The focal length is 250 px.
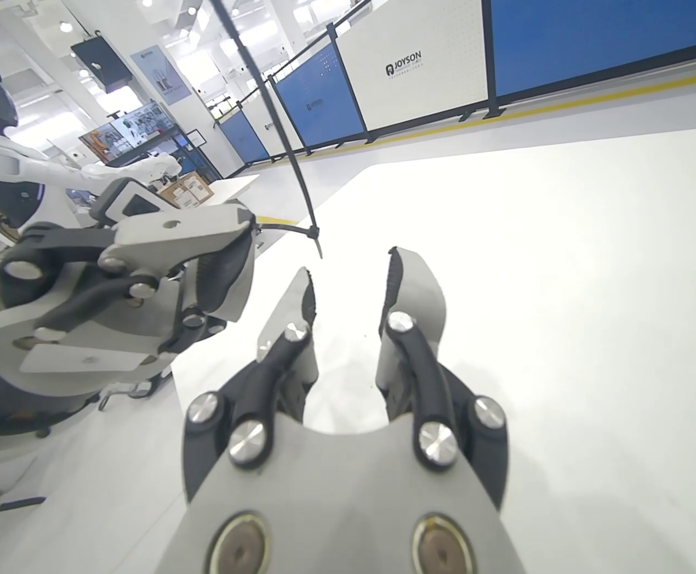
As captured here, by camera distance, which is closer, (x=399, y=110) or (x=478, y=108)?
(x=478, y=108)

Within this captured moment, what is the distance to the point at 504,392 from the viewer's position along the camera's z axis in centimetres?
17.6

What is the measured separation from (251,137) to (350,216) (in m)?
4.333

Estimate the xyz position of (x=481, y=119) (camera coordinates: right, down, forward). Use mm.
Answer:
(1100, -1385, 1837)

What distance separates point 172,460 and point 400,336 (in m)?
1.403

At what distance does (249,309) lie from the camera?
397mm

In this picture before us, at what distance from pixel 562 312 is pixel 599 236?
0.096 meters

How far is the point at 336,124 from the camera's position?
2.799 meters

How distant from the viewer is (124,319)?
12.2 centimetres

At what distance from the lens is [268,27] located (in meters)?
3.446

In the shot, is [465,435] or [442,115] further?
[442,115]

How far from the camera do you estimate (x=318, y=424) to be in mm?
229

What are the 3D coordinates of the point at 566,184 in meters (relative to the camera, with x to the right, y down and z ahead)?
(0.266, -0.125, 0.272)

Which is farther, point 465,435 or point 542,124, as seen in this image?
point 542,124

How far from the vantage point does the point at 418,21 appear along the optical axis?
5.374 ft

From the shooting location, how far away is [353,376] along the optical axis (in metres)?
0.243

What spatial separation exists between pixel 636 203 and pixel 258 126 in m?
4.412
